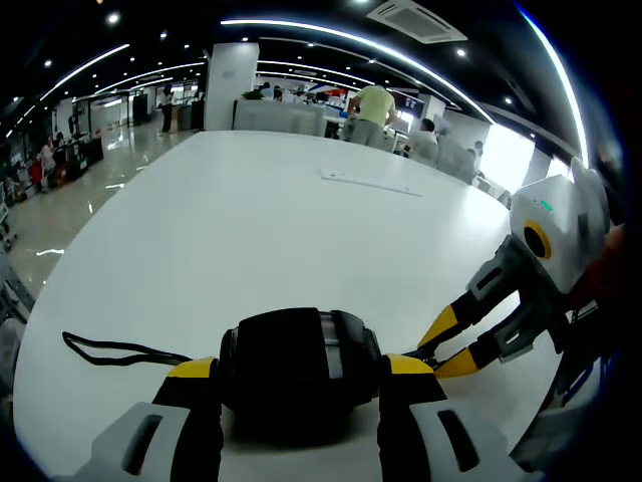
more remote of the black tape measure at 299,346 and point 454,173: Point 454,173.
deeper of point 217,203 and point 419,231: Point 419,231.
distance between point 358,345 and the black tape measure at 299,346: 2.6 centimetres.
